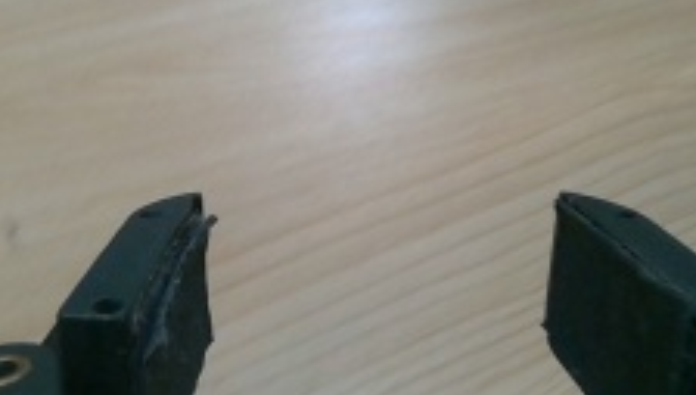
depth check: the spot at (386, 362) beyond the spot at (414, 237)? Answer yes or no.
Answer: no
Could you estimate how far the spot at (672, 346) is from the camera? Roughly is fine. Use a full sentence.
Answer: The spot at (672, 346) is at a depth of 73 millimetres.
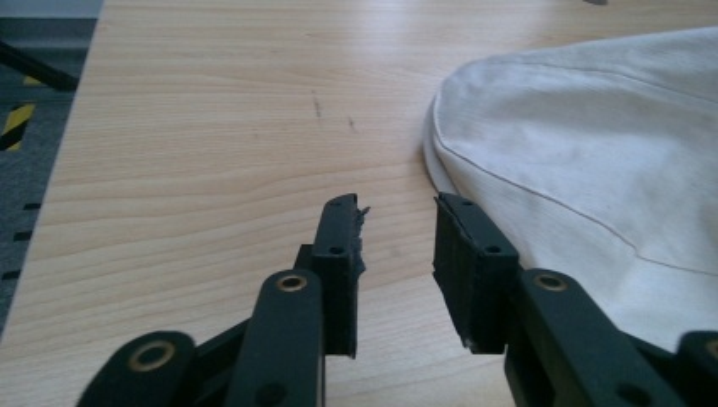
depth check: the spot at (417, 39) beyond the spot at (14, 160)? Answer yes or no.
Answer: no
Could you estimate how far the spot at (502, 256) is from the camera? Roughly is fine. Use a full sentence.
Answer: The spot at (502, 256) is at a depth of 74 millimetres.
